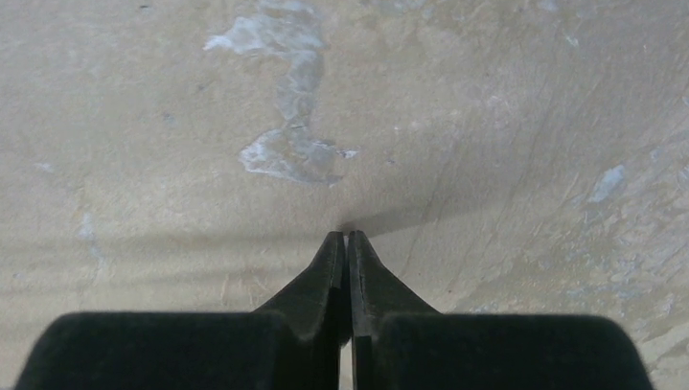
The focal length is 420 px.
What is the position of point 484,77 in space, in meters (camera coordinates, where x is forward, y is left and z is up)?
(0.128, -0.043, 0.036)

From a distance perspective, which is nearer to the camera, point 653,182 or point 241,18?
point 241,18

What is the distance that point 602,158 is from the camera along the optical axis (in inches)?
5.66

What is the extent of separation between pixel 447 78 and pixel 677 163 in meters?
0.09

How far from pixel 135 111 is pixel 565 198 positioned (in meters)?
0.15

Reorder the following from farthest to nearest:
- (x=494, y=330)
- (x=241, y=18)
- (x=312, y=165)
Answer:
(x=312, y=165)
(x=241, y=18)
(x=494, y=330)

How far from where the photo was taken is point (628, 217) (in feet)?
0.52

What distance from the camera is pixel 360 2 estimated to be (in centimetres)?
11.6

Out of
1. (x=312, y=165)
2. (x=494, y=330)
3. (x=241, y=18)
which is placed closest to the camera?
(x=494, y=330)

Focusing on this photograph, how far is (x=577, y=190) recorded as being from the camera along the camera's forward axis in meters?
0.15

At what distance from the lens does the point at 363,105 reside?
0.431ft

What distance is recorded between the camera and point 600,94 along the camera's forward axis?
0.13 metres

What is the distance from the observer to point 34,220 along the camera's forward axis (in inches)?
5.78

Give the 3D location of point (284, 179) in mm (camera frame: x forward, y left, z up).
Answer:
(143, 21, 5)

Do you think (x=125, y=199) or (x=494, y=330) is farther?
(x=125, y=199)

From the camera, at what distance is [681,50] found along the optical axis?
0.414 ft

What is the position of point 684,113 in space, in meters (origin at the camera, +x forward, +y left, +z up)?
(0.137, -0.114, 0.027)

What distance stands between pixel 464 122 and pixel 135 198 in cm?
11.4

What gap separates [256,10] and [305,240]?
8.0 cm

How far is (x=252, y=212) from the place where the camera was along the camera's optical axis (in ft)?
0.49

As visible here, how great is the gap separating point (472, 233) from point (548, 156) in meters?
0.04

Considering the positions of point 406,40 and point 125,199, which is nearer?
point 406,40

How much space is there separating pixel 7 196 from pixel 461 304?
0.17 m
